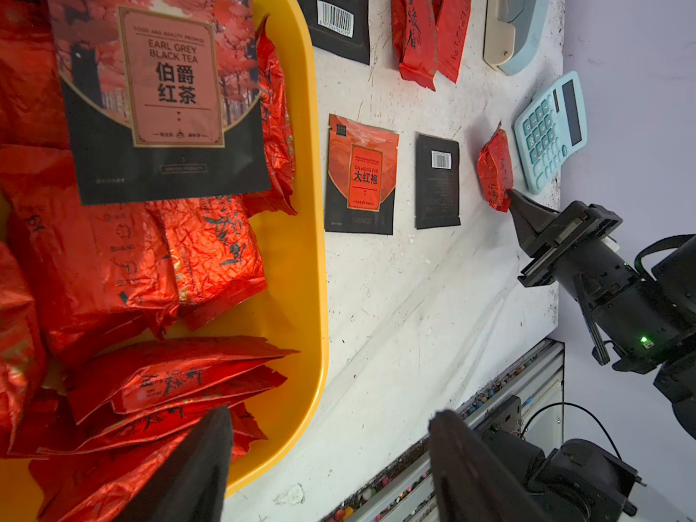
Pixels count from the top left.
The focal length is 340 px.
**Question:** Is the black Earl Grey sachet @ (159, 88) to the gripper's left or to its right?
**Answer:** left

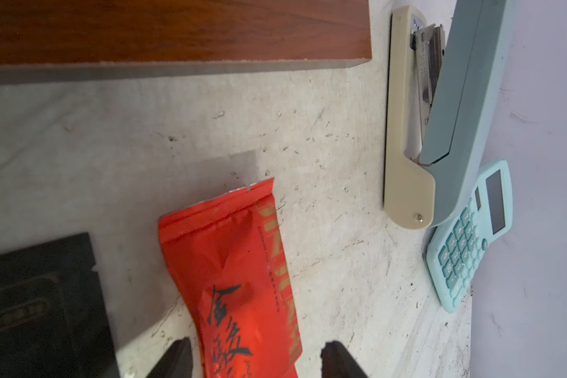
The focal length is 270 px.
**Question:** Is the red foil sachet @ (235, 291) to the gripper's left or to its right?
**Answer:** left

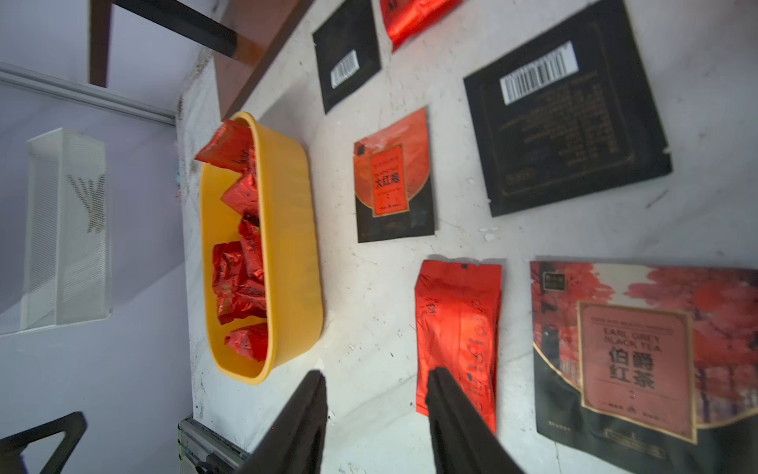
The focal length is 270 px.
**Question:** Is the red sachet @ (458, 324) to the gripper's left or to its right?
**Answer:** right

